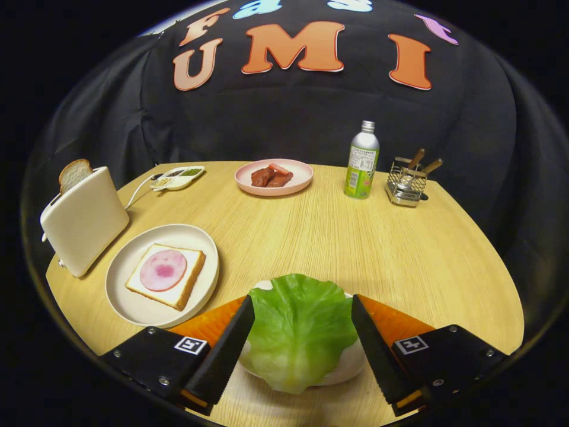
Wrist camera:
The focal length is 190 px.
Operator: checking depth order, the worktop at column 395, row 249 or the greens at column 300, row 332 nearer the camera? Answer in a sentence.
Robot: The greens sit closer.
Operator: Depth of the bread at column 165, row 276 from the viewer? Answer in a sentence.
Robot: That's 214 mm.
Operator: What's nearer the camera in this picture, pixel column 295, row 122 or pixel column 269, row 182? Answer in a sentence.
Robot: That would be pixel column 269, row 182.
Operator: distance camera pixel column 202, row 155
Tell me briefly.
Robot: About 855 mm.
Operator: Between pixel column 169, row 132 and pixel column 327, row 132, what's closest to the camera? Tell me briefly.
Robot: Looks like pixel column 327, row 132.
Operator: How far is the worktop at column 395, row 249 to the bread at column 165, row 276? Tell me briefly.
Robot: Approximately 352 mm.
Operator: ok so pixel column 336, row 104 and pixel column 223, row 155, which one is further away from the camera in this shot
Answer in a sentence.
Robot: My answer is pixel column 223, row 155.
